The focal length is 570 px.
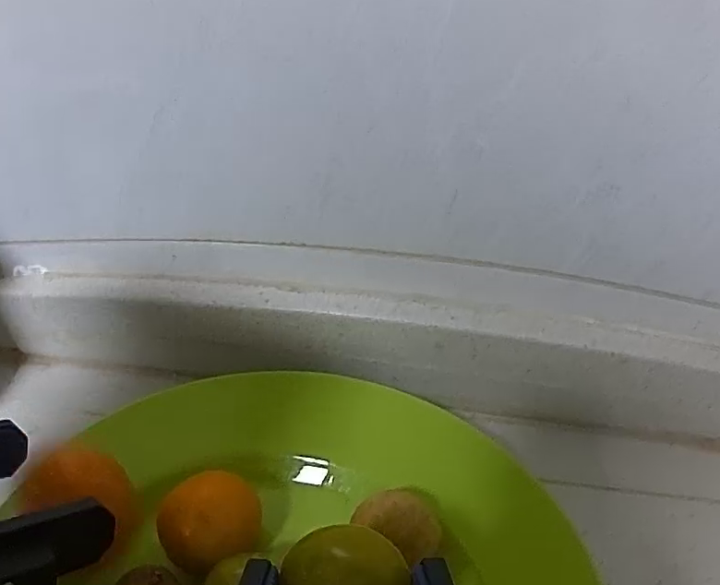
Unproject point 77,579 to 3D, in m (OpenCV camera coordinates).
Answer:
(-0.099, 0.094, 0.161)

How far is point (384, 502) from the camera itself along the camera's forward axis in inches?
6.46

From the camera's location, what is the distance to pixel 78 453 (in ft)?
0.550

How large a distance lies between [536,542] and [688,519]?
0.077 metres

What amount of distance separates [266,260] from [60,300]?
0.329 ft

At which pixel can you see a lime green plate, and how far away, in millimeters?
(558,526), 164 millimeters

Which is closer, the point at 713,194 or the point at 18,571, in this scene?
the point at 18,571

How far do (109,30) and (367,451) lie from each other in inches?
6.86

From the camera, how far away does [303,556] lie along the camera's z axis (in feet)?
0.351

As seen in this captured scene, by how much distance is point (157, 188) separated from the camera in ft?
0.678

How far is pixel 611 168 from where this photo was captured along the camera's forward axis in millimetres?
169

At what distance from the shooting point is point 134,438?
0.648 feet

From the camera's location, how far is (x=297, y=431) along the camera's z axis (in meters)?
0.202

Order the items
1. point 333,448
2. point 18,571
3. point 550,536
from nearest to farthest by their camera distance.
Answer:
point 18,571
point 550,536
point 333,448

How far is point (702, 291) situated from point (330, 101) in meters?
0.148

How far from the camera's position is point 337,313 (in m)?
0.212

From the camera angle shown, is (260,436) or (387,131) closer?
(387,131)

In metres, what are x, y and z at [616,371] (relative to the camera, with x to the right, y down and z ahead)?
(0.098, 0.026, 0.201)
